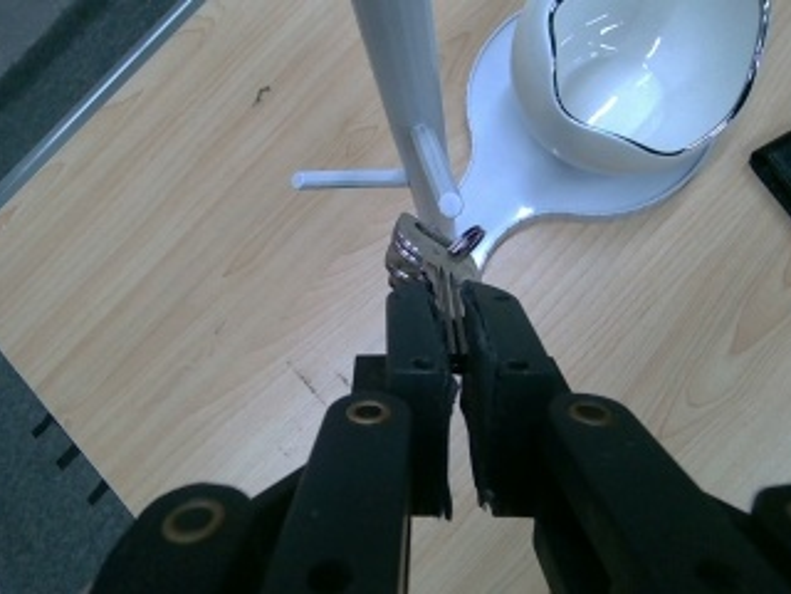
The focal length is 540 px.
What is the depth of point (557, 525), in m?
0.07
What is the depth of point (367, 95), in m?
0.40
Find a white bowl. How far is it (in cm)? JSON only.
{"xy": [634, 68], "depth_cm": 35.8}
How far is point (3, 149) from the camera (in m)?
1.17
